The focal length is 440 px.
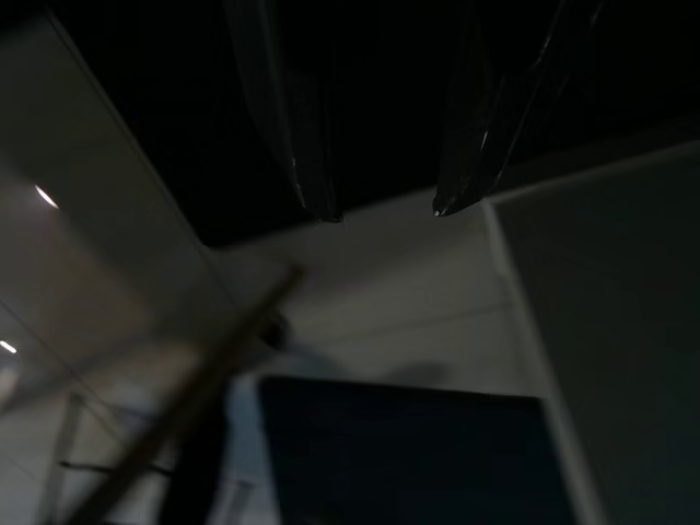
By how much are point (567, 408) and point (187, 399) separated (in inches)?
17.04

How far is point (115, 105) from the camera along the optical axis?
0.74 metres

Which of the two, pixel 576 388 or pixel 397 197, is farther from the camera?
pixel 397 197

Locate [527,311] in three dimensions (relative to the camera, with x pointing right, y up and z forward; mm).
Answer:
(192, -51, 466)

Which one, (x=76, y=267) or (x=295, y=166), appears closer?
(x=295, y=166)

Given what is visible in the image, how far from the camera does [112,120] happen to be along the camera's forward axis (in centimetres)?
76.4

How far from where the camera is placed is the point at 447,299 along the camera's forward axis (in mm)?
889

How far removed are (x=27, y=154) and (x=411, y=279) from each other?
769 mm

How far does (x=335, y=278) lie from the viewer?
89.1 cm

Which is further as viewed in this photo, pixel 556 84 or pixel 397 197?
pixel 397 197

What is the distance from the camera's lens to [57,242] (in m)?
0.91

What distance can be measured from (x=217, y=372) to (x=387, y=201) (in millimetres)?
415

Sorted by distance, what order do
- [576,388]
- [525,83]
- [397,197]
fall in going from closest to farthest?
[525,83] < [576,388] < [397,197]

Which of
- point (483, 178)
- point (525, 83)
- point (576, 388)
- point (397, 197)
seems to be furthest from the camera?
point (397, 197)

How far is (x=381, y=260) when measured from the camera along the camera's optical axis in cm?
85.9

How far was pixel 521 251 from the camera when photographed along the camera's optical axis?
55.5 cm

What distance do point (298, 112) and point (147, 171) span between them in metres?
0.83

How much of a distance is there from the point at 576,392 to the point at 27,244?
1.03 metres

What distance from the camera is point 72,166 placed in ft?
2.69

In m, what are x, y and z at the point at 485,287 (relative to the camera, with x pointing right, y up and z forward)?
(0.270, -0.045, 0.864)

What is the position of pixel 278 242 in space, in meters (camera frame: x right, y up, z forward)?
(-0.139, 0.043, 0.856)

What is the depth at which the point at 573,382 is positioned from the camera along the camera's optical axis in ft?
1.24
